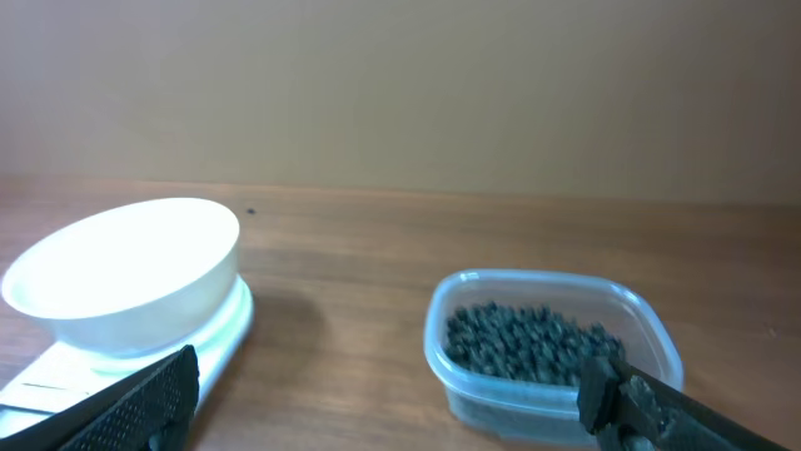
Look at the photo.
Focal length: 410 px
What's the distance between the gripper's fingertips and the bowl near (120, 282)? 390 millimeters
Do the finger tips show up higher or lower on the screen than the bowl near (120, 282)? lower
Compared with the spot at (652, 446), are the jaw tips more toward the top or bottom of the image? top
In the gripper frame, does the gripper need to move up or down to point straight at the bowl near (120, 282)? down
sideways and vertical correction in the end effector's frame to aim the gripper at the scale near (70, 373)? left: 260 millimeters and down: 170 millimeters
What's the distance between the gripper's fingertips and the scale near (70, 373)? 353 millimeters
